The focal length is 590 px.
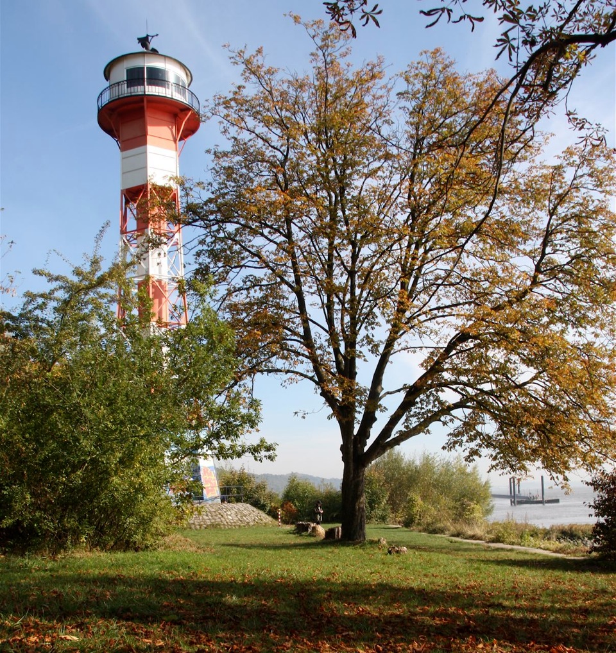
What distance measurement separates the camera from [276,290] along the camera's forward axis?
623 inches

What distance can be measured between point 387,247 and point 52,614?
1090 centimetres

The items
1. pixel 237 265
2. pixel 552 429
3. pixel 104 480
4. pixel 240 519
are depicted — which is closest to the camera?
pixel 104 480

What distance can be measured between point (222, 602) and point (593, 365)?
10.5m

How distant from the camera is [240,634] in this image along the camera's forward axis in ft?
17.1

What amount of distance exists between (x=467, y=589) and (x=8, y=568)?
615 cm

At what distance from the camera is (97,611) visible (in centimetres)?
538

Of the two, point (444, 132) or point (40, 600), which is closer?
point (40, 600)

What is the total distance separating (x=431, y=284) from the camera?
579 inches

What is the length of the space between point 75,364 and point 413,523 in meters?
18.9

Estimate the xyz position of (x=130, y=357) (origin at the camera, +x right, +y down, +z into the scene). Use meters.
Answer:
(-3.11, 0.55, 10.32)

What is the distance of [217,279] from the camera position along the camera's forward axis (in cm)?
1611

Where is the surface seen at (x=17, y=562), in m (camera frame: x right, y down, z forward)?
(-3.89, 3.16, 7.89)

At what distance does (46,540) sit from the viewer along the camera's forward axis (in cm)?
900

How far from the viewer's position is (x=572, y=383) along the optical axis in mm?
12930

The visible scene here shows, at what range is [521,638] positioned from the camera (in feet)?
18.2

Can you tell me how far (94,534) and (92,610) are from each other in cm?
481

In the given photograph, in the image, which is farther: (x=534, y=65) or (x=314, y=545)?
(x=314, y=545)

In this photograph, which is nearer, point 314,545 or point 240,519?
point 314,545

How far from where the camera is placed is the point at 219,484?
1270 inches

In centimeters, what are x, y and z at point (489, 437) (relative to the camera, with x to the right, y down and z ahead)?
(443, 270, 1439)

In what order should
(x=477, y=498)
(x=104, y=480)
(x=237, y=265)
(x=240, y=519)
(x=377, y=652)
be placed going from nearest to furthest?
(x=377, y=652), (x=104, y=480), (x=237, y=265), (x=240, y=519), (x=477, y=498)

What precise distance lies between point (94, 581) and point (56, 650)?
8.34 ft
